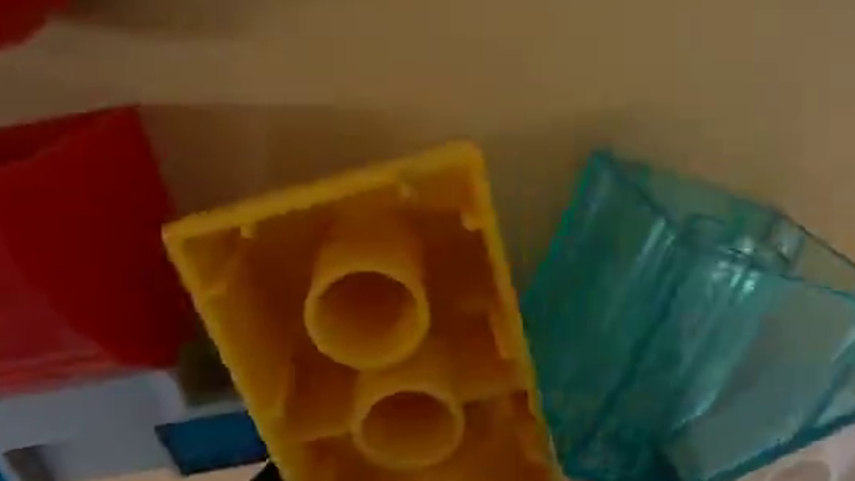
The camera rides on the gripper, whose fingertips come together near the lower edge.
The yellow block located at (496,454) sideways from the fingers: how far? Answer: Right 0.4 centimetres.
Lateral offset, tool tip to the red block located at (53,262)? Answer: Left 3.8 centimetres.
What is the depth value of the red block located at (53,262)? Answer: 5.7 centimetres.
